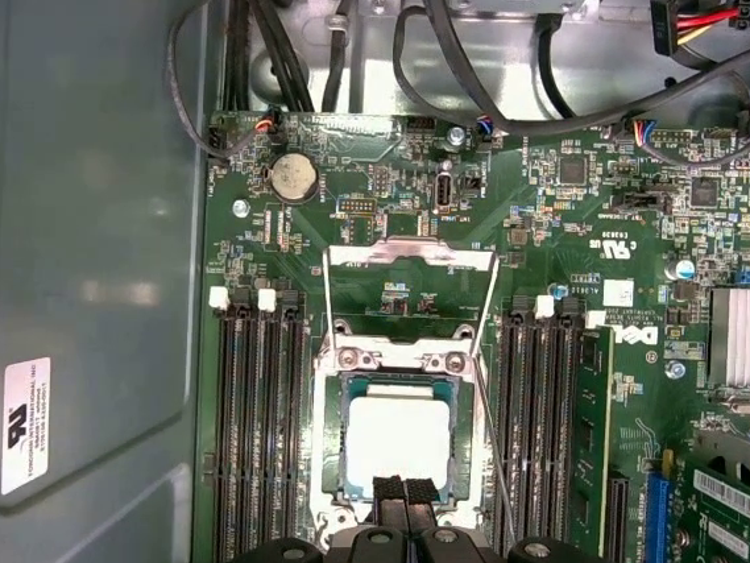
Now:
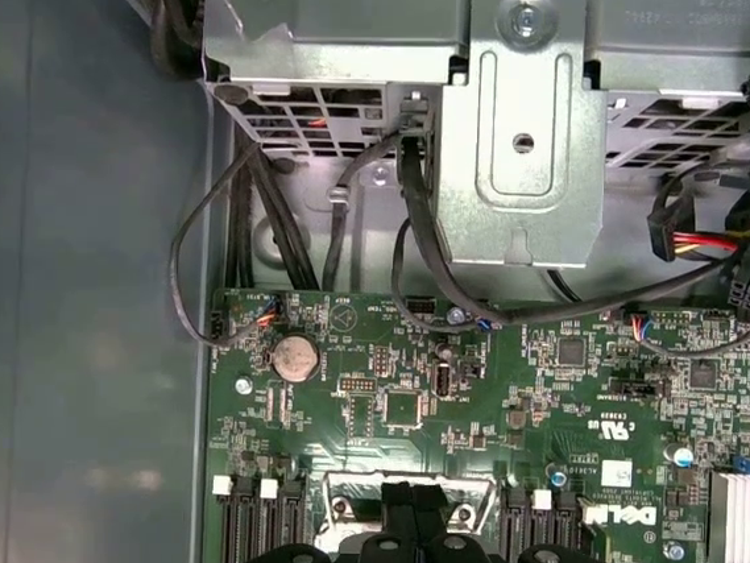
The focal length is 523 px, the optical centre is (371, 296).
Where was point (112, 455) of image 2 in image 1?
[108, 199]
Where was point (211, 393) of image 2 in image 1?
[207, 218]
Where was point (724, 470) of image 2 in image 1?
[725, 287]
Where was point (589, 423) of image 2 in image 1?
[591, 243]
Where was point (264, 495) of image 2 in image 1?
[262, 307]
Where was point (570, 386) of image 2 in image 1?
[571, 205]
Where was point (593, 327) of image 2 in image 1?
[594, 146]
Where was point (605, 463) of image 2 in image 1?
[607, 283]
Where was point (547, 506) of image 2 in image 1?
[549, 313]
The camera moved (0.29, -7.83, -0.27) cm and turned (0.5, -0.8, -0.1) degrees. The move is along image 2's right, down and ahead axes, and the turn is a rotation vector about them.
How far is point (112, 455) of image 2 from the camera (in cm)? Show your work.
Match in image 1: (108, 199)
Lens distortion: small
With the camera's turn undone = (108, 199) rotated by (-0.5, 0.8, 0.1) degrees = (118, 204)
Shift in y = 204 − 455 = -251 px
Pixels from centre = 204 − 296 = -92 px
Depth = (focal length × move down − pixels from centre × move ahead) / shift = (523 × (-7.83) − (-92) × (-0.27)) / (-251) = (-4095.09 − 24.84) / (-251) = -4119.93 / (-251) = 16.4 cm
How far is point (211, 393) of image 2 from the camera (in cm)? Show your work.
Match in image 1: (207, 218)
Lens distortion: small
With the camera's turn undone = (207, 218) rotated by (-0.5, 0.8, 0.1) degrees = (215, 223)
Shift in y = 223 − 393 = -170 px
Pixels from centre = 223 − 296 = -73 px
Depth = (focal length × move down − pixels from centre × move ahead) / shift = (523 × (-7.83) − (-73) × (-0.27)) / (-170) = (-4095.09 − 19.71) / (-170) = -4114.8 / (-170) = 24.2 cm
